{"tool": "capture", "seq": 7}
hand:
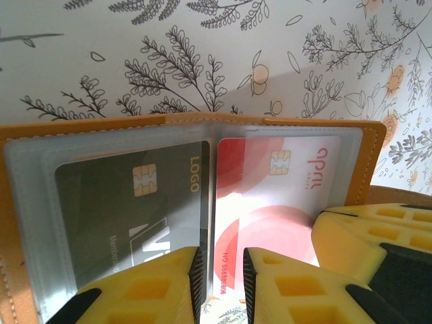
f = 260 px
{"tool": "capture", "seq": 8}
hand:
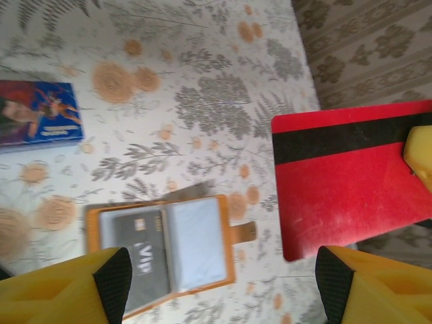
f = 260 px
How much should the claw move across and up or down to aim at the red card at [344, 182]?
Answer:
In the wrist camera view, aligning the jaws with the red card at [344, 182] takes a move of 4.7 centimetres to the right and 2.0 centimetres up.
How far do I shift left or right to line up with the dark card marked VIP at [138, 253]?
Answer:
For the fingers to line up with the dark card marked VIP at [138, 253], the hand should shift 7.9 centimetres to the left.
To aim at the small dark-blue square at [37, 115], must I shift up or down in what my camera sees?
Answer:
In image space, the end effector points at the small dark-blue square at [37, 115] after moving up.
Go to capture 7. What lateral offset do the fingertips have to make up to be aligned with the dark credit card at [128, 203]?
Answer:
The lateral offset of the dark credit card at [128, 203] from the gripper fingertips is 3.2 centimetres to the left.
